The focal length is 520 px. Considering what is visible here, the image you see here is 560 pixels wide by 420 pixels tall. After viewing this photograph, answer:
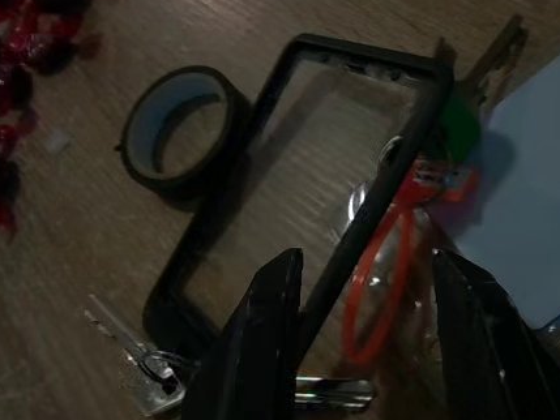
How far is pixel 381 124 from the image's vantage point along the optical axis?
0.15 meters

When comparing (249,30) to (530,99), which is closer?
(530,99)

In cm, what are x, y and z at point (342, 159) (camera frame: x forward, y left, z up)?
(16.0, -1.9, 1.5)

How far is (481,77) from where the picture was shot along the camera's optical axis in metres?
0.15

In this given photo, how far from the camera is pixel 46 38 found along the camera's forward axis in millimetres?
258

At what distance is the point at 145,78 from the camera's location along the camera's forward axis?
228 mm

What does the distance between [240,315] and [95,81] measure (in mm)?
186

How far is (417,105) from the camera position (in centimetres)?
13.5

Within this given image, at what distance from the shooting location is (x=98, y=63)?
0.25 meters

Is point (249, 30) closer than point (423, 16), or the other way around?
point (423, 16)

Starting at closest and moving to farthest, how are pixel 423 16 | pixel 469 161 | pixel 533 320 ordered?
pixel 533 320
pixel 469 161
pixel 423 16

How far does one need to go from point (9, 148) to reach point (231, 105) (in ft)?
0.42

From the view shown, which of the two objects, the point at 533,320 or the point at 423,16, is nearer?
the point at 533,320

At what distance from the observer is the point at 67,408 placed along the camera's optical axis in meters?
0.18

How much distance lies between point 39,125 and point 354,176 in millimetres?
163

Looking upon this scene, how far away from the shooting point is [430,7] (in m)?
0.17

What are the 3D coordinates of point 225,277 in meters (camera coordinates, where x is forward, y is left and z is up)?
(0.165, 0.016, -0.020)

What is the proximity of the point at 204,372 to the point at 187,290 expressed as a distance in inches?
3.53

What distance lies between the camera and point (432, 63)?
0.13m

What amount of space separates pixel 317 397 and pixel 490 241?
6.1 cm

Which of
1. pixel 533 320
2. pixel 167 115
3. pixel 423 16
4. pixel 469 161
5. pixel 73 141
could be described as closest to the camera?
pixel 533 320

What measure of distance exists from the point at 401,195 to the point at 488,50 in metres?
0.05

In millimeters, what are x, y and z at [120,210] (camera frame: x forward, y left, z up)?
(205, 59, 0)
